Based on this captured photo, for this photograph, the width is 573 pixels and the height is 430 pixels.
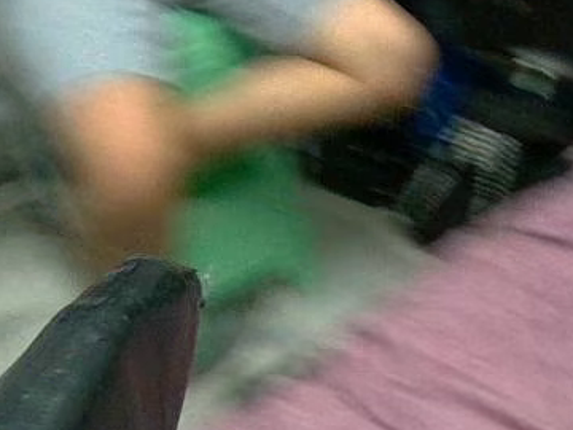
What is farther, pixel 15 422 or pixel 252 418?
pixel 252 418

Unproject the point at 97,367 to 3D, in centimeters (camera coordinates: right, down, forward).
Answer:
(-1.9, 1.6, 6.8)

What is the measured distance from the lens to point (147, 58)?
0.80 meters

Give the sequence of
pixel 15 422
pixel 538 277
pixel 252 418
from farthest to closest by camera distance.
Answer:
pixel 538 277
pixel 252 418
pixel 15 422

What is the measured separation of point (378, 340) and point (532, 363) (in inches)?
5.28

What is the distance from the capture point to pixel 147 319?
80 mm

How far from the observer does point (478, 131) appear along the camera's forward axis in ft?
3.78

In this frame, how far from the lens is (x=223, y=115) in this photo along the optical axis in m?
0.92

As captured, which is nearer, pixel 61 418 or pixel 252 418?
pixel 61 418

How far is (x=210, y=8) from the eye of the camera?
95.0 centimetres

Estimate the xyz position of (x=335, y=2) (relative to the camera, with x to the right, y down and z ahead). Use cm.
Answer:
(6.8, -29.2, 90.6)

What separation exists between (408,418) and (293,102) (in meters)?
0.53

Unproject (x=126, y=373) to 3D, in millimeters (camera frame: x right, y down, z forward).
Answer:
(-17, 18, 74)

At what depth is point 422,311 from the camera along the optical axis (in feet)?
1.96

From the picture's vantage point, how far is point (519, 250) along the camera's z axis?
67.2cm

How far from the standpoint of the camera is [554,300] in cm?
60.0

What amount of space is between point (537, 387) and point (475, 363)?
0.177 ft

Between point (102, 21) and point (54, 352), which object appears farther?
point (102, 21)

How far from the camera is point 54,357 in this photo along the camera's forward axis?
69 millimetres

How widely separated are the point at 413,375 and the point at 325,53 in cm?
52.4

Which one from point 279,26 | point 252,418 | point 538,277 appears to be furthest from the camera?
point 279,26

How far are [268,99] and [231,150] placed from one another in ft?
0.30
